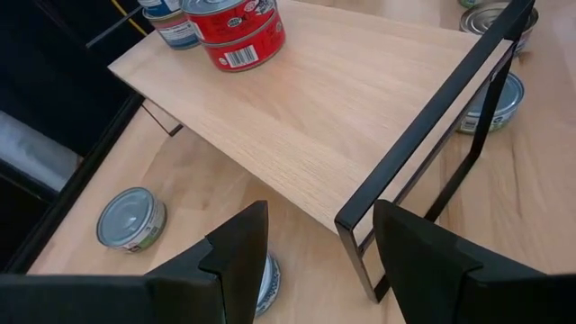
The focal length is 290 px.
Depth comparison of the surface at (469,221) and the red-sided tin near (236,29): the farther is the surface at (469,221).
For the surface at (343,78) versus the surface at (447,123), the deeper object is the surface at (343,78).
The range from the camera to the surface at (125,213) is 40cm.
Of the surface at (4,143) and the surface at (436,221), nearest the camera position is the surface at (436,221).
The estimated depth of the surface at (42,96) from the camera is 117cm.
